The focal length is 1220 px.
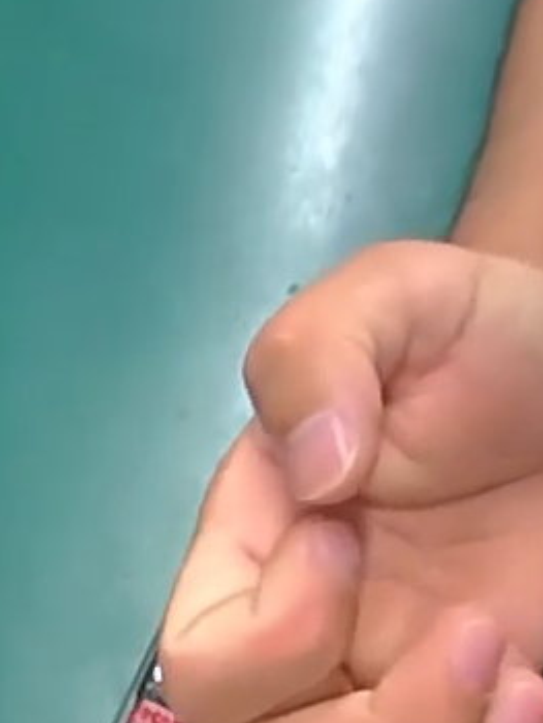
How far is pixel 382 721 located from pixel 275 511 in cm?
4.4

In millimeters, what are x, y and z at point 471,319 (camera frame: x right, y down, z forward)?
(37, -8, 224)

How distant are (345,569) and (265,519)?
20 millimetres

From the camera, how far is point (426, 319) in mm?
221

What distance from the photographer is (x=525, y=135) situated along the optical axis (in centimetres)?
29.8

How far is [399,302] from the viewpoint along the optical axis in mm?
220

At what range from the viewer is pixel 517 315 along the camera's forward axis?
0.750ft

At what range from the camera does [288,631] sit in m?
0.197

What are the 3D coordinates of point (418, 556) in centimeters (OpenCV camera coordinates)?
(2.9, 3.9, 24.1)

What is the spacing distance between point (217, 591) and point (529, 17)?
19.5 centimetres

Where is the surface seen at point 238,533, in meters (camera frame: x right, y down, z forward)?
(-0.006, 0.031, 0.216)

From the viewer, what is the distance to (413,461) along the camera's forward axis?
23.2cm

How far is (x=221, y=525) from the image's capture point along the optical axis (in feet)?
0.714

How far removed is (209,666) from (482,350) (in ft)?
0.250

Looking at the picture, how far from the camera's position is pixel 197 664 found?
0.659 feet

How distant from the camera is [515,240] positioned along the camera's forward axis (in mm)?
279

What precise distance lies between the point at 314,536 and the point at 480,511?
0.055 meters
